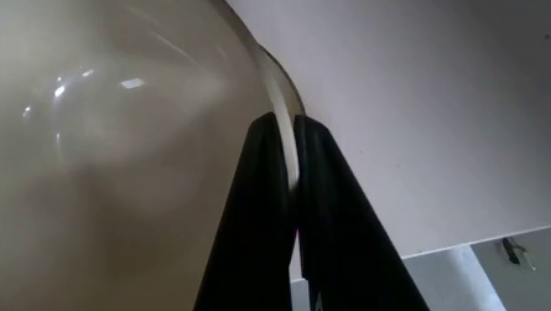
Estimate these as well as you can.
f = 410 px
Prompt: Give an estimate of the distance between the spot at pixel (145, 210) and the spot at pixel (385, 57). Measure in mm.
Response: 145 mm

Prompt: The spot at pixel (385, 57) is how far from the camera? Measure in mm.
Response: 218 mm

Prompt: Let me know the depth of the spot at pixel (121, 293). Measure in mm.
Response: 180 mm

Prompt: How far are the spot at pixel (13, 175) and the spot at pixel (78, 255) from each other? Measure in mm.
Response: 48 mm

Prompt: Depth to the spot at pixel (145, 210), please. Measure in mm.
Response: 188 mm

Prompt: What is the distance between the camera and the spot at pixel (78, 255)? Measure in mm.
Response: 185 mm

